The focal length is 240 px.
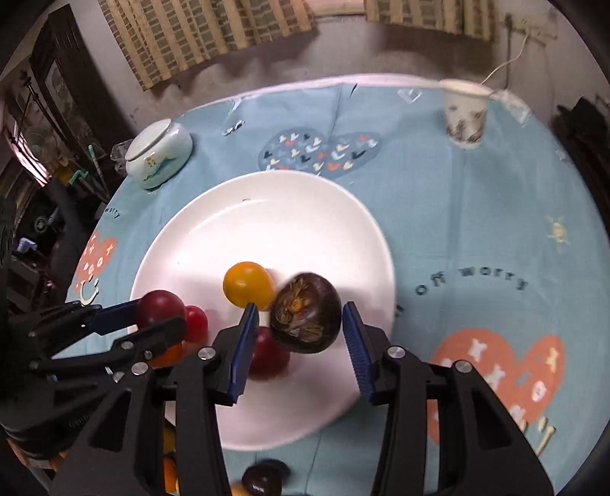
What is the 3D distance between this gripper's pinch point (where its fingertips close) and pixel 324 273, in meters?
0.07

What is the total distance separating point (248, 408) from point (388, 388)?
0.439 feet

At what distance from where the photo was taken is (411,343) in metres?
0.15

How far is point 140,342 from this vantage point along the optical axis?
0.321 feet

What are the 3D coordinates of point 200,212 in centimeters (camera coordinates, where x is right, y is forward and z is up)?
(-11.6, 24.9, 4.2)

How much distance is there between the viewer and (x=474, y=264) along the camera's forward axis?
16.4cm

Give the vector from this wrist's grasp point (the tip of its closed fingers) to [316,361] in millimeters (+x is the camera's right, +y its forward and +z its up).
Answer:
(9, 26, -45)

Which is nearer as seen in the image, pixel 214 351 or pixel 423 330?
pixel 214 351

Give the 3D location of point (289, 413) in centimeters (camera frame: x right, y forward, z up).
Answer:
(-0.9, 13.5, -11.5)

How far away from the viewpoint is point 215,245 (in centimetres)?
23.9

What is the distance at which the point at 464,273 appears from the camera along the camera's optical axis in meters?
0.16

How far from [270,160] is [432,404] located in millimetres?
322

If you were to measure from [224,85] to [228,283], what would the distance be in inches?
42.24

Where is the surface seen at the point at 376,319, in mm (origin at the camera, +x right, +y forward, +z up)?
(48, 142, -45)

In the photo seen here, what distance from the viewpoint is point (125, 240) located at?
297 mm

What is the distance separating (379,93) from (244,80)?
784 mm

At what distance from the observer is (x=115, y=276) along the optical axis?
0.868 feet

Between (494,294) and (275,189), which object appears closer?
(494,294)

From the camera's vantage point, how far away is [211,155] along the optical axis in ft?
1.12

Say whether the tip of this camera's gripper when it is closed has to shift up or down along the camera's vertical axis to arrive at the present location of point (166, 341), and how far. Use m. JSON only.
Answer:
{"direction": "down", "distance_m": 0.019}

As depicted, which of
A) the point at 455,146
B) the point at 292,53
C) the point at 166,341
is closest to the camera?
the point at 166,341

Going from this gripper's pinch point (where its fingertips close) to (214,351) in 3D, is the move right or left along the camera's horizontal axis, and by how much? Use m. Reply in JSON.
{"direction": "left", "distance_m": 0.033}

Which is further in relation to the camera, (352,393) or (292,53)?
(292,53)

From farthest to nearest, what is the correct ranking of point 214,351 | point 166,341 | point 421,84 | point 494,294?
point 421,84
point 494,294
point 166,341
point 214,351

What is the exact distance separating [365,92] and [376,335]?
40.5cm

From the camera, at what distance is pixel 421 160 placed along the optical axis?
0.772ft

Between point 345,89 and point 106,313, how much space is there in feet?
1.50
